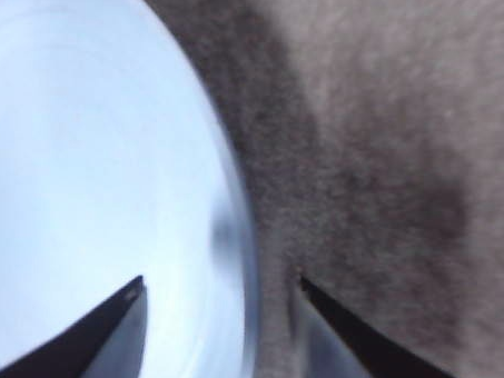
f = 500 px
Question: How far away from the fingertips is the blue plate at <21, 206>?
Answer: The fingertips are 112 mm from the blue plate at <21, 206>.

